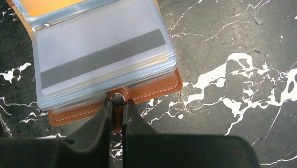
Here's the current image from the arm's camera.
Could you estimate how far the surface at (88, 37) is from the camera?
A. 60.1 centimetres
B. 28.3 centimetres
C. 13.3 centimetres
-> C. 13.3 centimetres
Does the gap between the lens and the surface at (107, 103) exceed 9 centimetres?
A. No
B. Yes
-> B. Yes
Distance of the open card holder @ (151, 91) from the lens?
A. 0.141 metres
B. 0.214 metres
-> A. 0.141 metres
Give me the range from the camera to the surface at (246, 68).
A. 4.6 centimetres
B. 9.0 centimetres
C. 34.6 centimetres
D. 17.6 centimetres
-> D. 17.6 centimetres
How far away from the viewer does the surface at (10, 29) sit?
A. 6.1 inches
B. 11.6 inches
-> A. 6.1 inches
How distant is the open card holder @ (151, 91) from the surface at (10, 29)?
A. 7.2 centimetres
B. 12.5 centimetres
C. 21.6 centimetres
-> B. 12.5 centimetres
